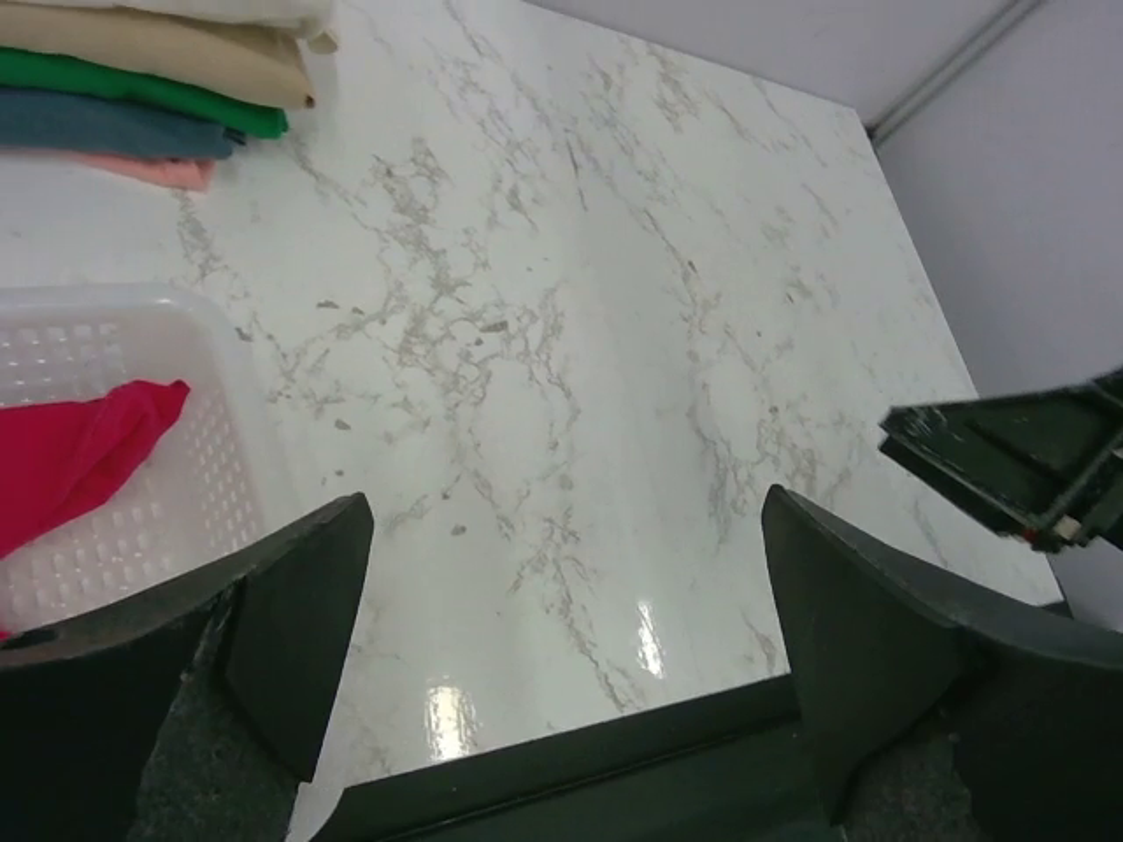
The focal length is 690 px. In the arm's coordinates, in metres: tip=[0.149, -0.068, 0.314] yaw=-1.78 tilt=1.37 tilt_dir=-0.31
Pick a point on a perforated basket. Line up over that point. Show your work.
Perforated basket: pixel (213, 490)
Where the gripper would land: (335, 674)
Gap right in the picture ≈ -0.083 m
Gap up in the picture ≈ 0.083 m
Picture right, in the arm's axes = (cos(yaw), sin(yaw)) = (cos(-1.78), sin(-1.78)) = (-0.208, -0.978)
Picture up, in the arm's axes = (-sin(yaw), cos(yaw)) = (0.978, -0.208)
Move = gap right × picture right + gap up × picture up = -0.083 × (-0.208, -0.978) + 0.083 × (0.978, -0.208) = (0.098, 0.064) m
Target = tip + move = (0.149, -0.068) + (0.098, 0.064) = (0.247, -0.004) m
Length of the move = √(0.098² + 0.064²) = 0.117 m
Lined up before moving (within 0.02 m)? 0.117 ≥ 0.02, so no
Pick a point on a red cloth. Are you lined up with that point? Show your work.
Red cloth: pixel (67, 455)
Where the gripper would land: (335, 674)
Gap right in the picture ≈ -0.148 m
Gap up in the picture ≈ 0.084 m
Picture right, in the arm's axes = (cos(yaw), sin(yaw)) = (cos(-1.78), sin(-1.78)) = (-0.208, -0.978)
Picture up, in the arm's axes = (-sin(yaw), cos(yaw)) = (0.978, -0.208)
Move = gap right × picture right + gap up × picture up = -0.148 × (-0.208, -0.978) + 0.084 × (0.978, -0.208) = (0.113, 0.127) m
Target = tip + move = (0.149, -0.068) + (0.113, 0.127) = (0.262, 0.059) m
Length of the move = √(0.113² + 0.127²) = 0.170 m
Lined up (within 0.02 m)? 0.170 ≥ 0.02, so no
